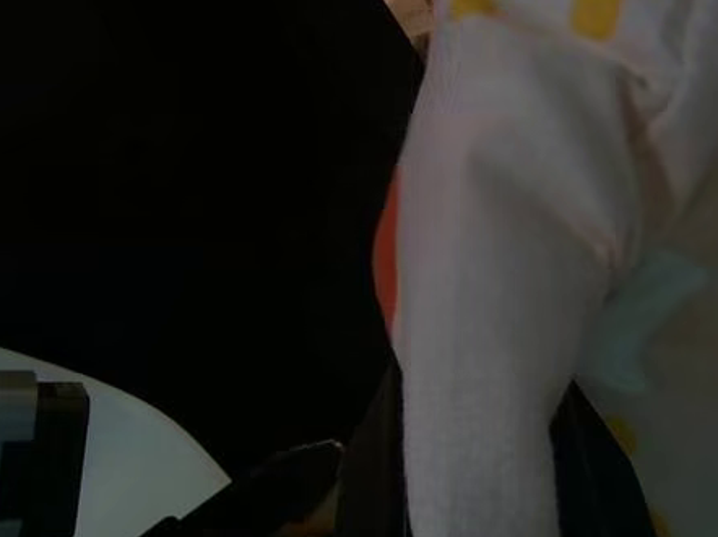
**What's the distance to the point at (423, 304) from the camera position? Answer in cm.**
6.9

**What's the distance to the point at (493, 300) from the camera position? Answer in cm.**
6.7

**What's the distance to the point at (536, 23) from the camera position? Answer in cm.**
9.1

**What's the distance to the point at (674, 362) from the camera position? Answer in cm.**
12.2

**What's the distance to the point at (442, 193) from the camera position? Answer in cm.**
7.4

